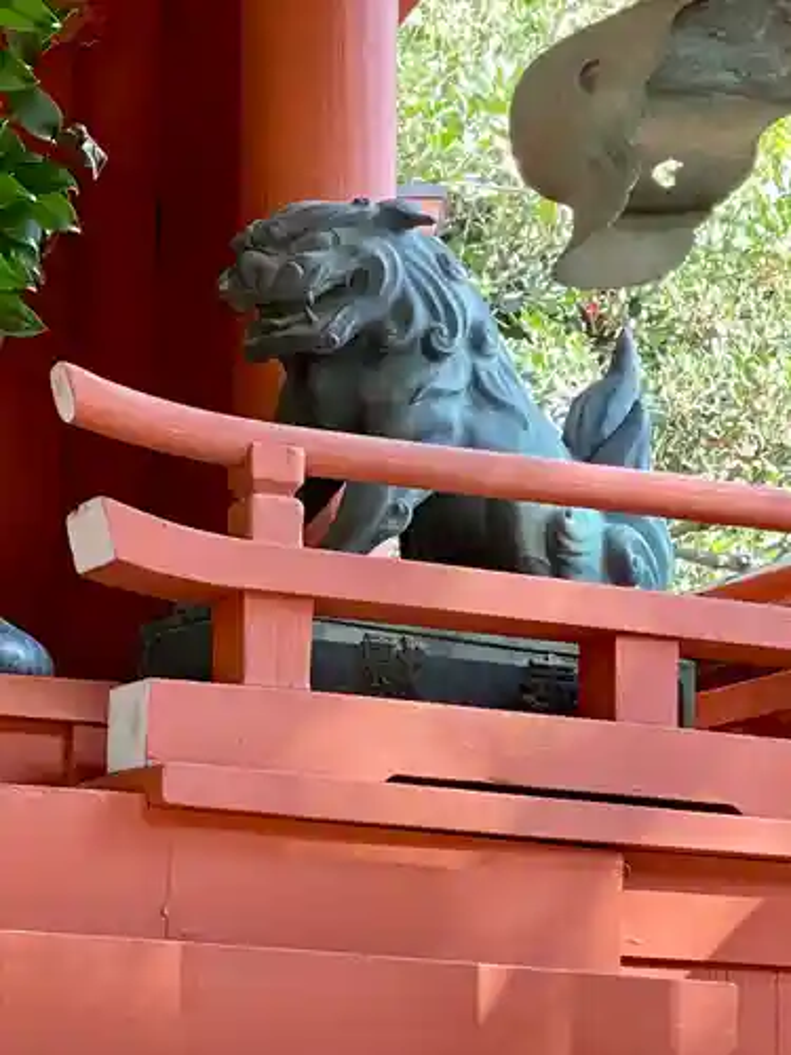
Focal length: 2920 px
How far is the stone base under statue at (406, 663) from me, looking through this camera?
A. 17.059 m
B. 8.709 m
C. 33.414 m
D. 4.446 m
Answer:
D
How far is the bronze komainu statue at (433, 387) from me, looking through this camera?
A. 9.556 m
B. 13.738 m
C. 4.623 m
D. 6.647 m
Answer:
C
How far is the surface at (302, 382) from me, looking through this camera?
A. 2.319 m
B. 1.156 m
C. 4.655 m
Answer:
C
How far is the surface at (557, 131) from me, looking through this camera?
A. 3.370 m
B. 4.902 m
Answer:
B
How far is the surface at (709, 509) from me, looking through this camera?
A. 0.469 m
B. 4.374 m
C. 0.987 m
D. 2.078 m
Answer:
B
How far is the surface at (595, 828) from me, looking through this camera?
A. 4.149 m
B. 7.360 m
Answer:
A
